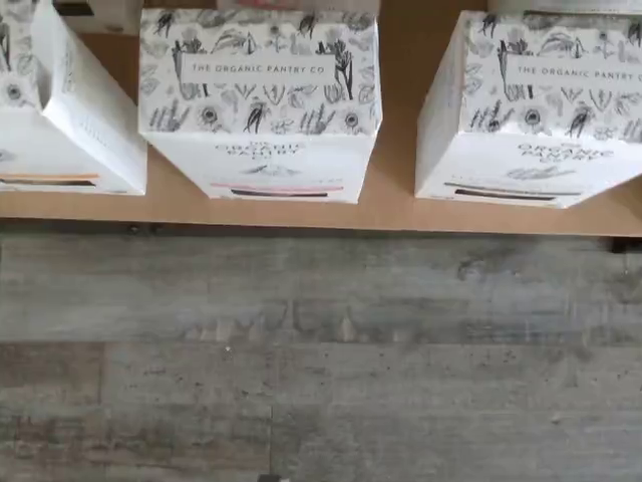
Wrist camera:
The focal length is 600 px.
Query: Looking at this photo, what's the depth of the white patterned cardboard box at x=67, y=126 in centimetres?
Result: I'd say 33.3 centimetres.
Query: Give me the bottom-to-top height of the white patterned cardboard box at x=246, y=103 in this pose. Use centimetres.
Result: I'd say 18.8 centimetres.
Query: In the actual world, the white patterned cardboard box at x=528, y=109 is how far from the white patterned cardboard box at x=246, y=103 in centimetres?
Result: It's about 14.0 centimetres.
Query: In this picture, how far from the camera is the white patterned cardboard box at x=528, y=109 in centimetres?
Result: That's 30.0 centimetres.
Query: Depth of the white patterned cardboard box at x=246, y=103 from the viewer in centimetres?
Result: Depth: 30.1 centimetres.
